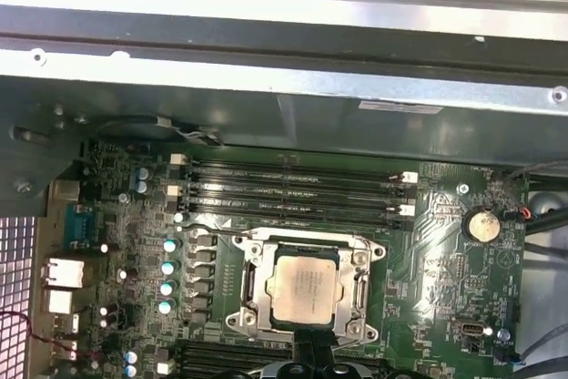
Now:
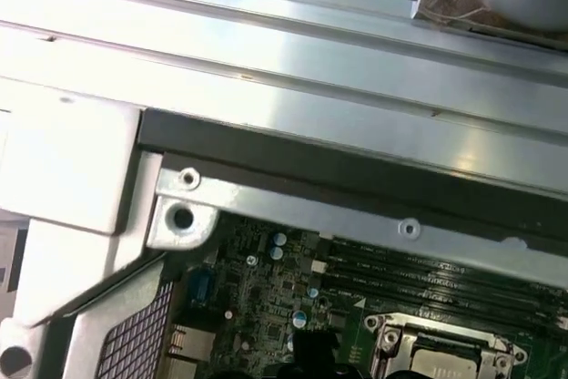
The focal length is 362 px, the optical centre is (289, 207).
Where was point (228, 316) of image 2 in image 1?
[104, 250]
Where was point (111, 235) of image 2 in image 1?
out of view
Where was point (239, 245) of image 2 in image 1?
[112, 187]
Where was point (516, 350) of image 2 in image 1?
[374, 246]
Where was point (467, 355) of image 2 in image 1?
[326, 256]
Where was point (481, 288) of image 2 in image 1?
[334, 193]
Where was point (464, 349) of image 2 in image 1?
[324, 251]
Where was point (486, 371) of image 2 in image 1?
[345, 268]
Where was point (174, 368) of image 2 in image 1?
[52, 298]
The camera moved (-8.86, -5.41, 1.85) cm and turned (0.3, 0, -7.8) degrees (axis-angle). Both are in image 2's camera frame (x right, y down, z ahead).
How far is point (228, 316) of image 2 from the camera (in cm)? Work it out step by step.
Match in image 1: (104, 250)
Lens distortion: small
With the camera's turn undone = (104, 250) rotated by (-0.3, 0, 7.8) degrees = (100, 226)
Disparity in x = 100 - 228 = -128 px
Pixels from centre = 100 - 289 = -189 px
Depth = (focal length * move right - pixels from centre * move ahead) / disparity = (362 * (-8.86) - (-189) * 1.85) / (-128) = (-3207.32 - (-349.65)) / (-128) = -2857.67 / (-128) = 22.3 cm
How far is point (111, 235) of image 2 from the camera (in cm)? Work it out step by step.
Match in image 1: out of view, so can't triangulate
Estimated depth: about 8.1 cm
